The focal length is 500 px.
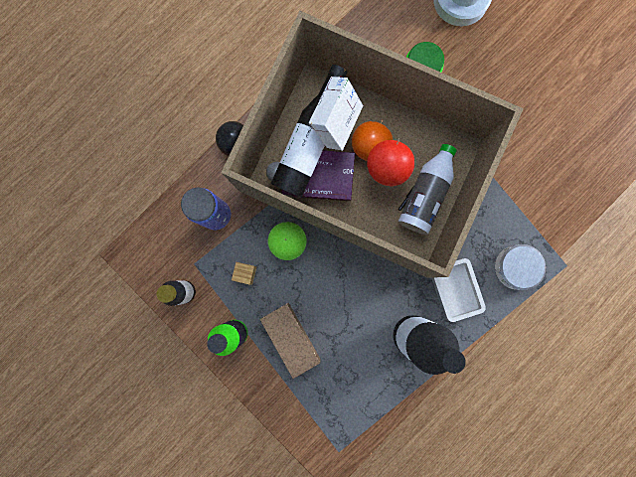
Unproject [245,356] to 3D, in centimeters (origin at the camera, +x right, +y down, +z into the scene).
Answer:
(-13.7, 22.4, 94.5)

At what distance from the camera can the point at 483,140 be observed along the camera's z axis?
959 millimetres

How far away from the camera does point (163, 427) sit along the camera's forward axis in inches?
66.16

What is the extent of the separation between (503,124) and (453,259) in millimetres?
258

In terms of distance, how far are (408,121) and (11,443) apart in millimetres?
1688

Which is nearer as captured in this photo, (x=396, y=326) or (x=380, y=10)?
(x=396, y=326)

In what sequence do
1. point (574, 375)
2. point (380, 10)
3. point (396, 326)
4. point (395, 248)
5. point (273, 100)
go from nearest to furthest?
point (395, 248)
point (273, 100)
point (396, 326)
point (380, 10)
point (574, 375)

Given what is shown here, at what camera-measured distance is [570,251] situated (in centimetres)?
170.9

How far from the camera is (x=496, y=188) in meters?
0.963

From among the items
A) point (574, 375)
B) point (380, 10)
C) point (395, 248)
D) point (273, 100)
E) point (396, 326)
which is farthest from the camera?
point (574, 375)

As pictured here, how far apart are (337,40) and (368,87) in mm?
153

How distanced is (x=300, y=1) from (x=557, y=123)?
1.168 metres

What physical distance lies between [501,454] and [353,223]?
116.2 cm

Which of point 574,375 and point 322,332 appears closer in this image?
point 322,332

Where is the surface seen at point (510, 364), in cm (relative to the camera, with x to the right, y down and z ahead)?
(65.2, 42.6, 168.1)

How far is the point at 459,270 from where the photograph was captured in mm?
948

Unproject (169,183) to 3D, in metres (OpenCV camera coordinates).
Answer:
(-0.524, -0.195, 1.749)

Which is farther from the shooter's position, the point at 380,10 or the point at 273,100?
the point at 380,10

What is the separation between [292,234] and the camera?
897 millimetres

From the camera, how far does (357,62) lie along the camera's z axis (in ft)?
2.905

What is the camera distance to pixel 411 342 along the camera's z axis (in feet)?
2.478

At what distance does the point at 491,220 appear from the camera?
0.958 meters

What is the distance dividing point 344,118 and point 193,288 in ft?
1.392
